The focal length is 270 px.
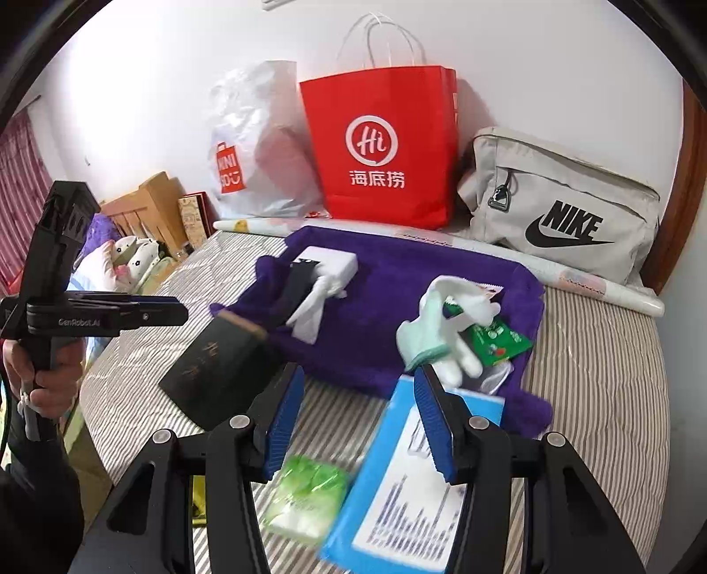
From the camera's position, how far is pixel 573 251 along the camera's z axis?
290 mm

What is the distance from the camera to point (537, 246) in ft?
1.053

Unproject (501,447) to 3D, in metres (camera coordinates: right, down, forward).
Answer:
(0.041, 0.043, 0.063)

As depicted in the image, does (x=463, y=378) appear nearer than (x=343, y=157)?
Yes

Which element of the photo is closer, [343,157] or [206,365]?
[206,365]

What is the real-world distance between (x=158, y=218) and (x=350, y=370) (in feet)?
3.283

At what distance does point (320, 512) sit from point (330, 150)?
48.2 centimetres

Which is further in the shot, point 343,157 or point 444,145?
point 343,157

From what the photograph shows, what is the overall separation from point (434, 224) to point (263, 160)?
31.4 cm

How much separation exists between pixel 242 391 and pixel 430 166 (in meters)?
0.381

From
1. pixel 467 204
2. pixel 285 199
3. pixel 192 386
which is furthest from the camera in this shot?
pixel 285 199

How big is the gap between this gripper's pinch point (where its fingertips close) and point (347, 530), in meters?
0.113

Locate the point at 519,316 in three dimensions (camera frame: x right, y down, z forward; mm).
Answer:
(176, 19, 262)

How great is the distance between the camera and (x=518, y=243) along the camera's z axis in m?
0.336

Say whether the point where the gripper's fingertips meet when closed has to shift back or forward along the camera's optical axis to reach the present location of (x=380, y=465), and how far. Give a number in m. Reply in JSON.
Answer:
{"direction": "forward", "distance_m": 0.033}

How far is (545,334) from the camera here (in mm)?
276

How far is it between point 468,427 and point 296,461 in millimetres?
180

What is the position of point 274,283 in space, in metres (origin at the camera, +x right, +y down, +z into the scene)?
(-0.117, -0.022, 0.363)

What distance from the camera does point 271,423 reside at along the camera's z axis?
76mm

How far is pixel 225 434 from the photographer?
0.068 metres

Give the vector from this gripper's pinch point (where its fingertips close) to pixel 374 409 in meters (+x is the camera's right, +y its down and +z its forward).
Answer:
(0.013, 0.071, 0.122)

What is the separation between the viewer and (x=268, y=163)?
16.41 inches

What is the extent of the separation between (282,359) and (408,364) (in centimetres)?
13.6

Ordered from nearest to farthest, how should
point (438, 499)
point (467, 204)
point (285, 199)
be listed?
1. point (438, 499)
2. point (467, 204)
3. point (285, 199)

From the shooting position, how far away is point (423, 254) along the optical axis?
1.195 feet

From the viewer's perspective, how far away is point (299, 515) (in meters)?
0.162

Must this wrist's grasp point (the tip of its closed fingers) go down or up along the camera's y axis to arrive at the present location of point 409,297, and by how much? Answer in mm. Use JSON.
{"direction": "up", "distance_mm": 40}
